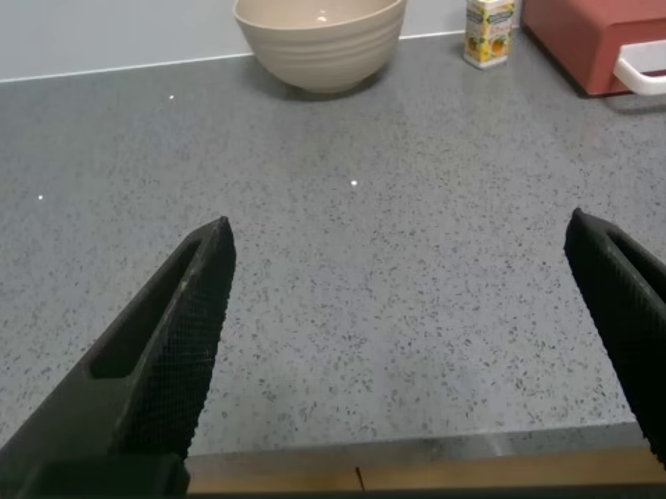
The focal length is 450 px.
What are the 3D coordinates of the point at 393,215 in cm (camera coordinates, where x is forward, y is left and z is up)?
(37.6, -5.2, 2.9)

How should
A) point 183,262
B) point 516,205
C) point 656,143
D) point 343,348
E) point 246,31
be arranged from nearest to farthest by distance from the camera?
point 183,262, point 343,348, point 516,205, point 656,143, point 246,31

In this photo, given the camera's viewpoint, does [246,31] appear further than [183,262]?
Yes

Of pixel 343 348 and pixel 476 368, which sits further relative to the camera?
pixel 343 348

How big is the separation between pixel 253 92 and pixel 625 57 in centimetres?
41.3

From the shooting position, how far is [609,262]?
94mm

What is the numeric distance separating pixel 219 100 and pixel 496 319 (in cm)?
42.8

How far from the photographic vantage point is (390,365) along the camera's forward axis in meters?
0.282

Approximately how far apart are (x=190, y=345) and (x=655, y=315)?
0.292 ft

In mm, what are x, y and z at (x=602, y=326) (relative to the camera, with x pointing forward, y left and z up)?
(99, -62, -18)

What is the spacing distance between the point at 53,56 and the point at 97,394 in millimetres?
746

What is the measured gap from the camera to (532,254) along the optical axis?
1.077 feet

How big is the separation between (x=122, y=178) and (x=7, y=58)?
36.8 cm

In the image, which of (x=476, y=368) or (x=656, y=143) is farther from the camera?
(x=656, y=143)

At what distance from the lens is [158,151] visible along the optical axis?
49.4cm

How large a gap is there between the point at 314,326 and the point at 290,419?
65 mm

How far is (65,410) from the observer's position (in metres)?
0.069

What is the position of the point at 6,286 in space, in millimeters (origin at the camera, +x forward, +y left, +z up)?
(380, 264, -30)

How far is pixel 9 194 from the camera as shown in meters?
0.473

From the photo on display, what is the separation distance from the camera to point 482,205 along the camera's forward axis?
37.0 cm

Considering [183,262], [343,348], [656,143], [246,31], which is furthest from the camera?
[246,31]

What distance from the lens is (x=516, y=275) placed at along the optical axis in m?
0.317

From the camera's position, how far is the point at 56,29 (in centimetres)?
63.1
